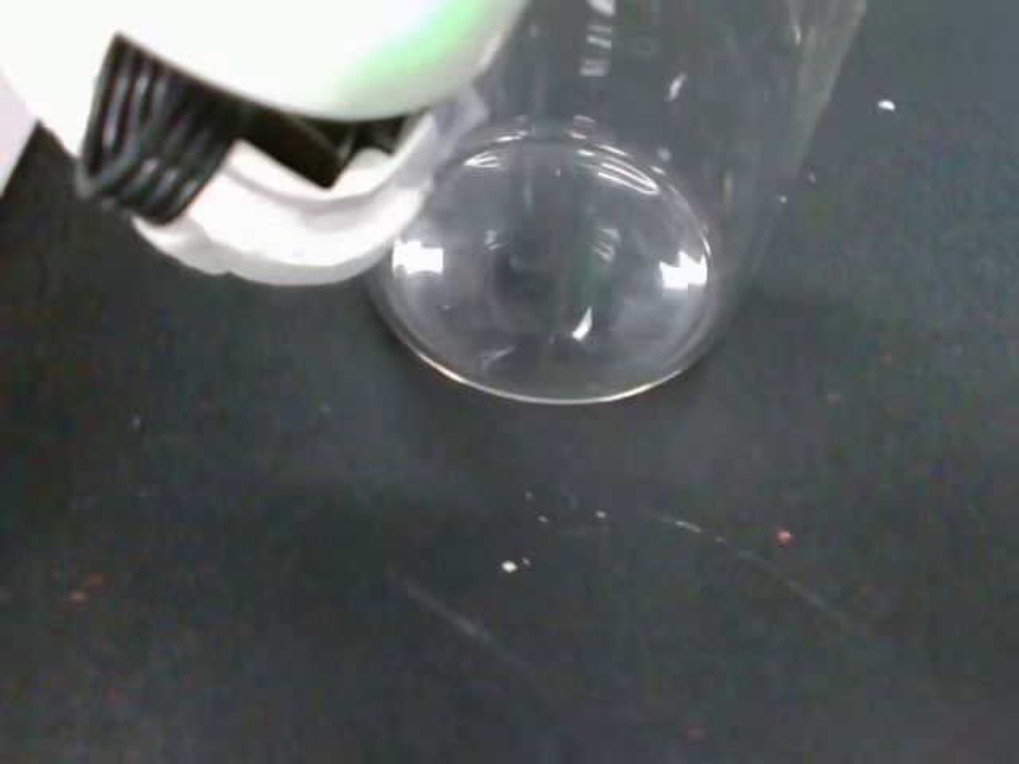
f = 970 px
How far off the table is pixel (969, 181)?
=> Approx. 0.0 cm
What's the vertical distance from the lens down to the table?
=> Approx. 11.7 cm
